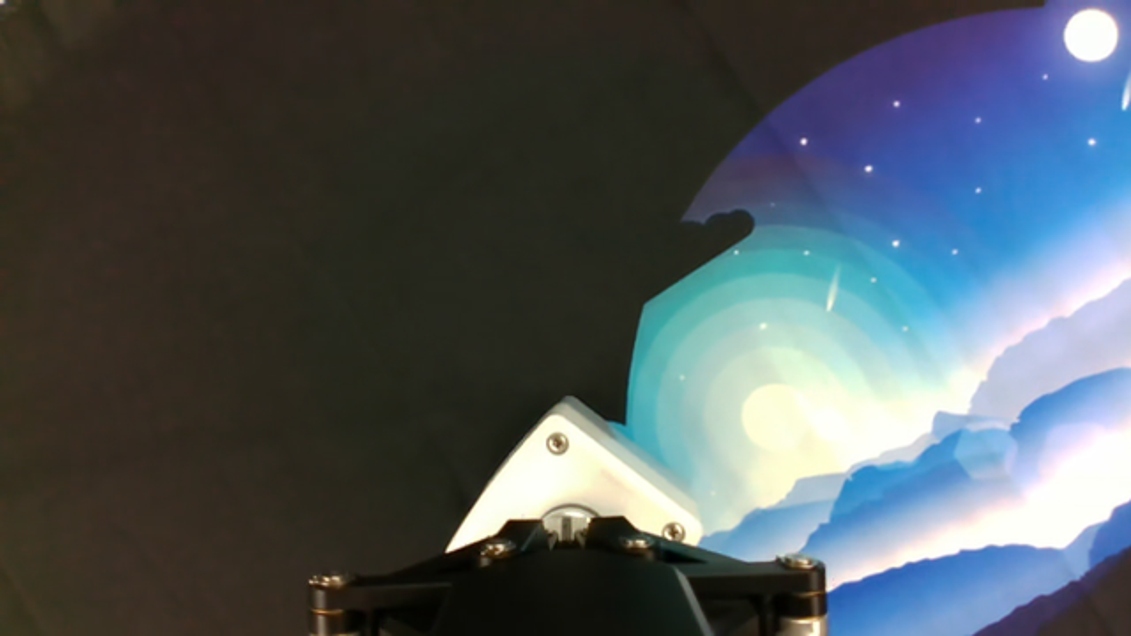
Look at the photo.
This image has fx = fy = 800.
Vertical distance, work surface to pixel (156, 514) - 0.0 inches
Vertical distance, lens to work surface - 14.2 inches
